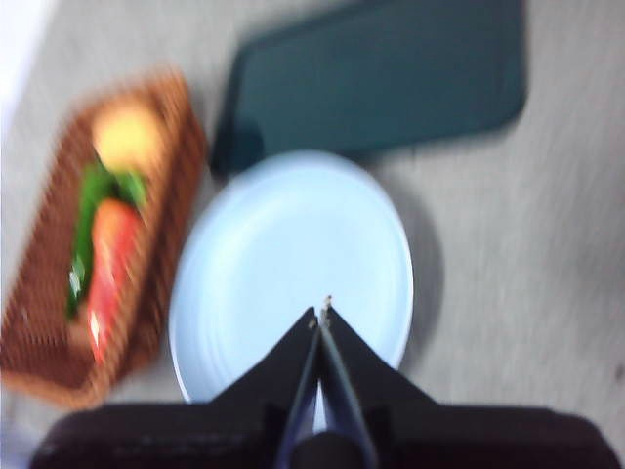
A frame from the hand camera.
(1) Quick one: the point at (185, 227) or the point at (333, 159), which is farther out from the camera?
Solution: the point at (185, 227)
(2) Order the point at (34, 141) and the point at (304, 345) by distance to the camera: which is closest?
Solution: the point at (304, 345)
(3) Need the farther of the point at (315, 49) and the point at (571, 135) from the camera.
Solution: the point at (315, 49)
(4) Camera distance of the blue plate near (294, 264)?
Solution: approx. 326 millimetres
